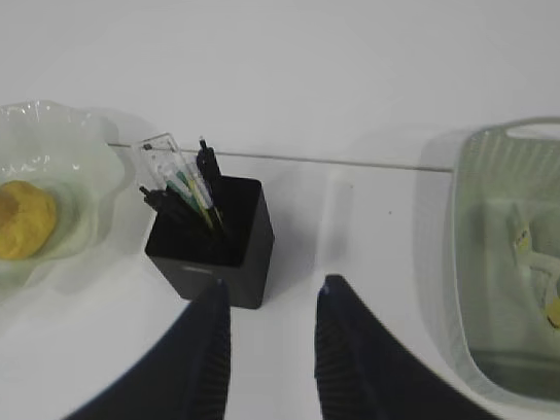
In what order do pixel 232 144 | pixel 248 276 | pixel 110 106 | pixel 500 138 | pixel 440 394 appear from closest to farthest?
pixel 440 394
pixel 248 276
pixel 500 138
pixel 232 144
pixel 110 106

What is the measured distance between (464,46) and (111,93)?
40.5 cm

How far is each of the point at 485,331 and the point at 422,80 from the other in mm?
270

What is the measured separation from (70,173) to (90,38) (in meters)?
0.21

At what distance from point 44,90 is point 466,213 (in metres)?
0.49

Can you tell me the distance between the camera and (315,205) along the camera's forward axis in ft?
1.59

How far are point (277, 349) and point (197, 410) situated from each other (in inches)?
14.20

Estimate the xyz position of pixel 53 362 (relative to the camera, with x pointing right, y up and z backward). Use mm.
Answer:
(-194, -131, -441)

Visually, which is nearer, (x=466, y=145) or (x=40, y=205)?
(x=466, y=145)

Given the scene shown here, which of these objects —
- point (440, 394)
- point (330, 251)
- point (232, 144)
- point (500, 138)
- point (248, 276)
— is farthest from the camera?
point (232, 144)

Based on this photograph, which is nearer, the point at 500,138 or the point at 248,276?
the point at 248,276

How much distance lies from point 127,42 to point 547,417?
579 mm

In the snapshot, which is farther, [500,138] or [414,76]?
[414,76]

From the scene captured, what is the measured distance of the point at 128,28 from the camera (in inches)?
25.00

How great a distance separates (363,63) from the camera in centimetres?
56.3

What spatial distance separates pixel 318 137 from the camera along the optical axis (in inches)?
20.60

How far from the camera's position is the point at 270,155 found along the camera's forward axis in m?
0.52

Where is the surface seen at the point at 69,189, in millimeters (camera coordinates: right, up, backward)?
(-218, 21, -522)

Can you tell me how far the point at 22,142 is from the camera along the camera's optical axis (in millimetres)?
529

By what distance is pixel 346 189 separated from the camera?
19.28 inches

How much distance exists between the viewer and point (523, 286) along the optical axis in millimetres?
424

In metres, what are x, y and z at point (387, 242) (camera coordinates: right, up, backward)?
(0.097, -0.029, -0.460)

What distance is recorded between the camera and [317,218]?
0.48 m
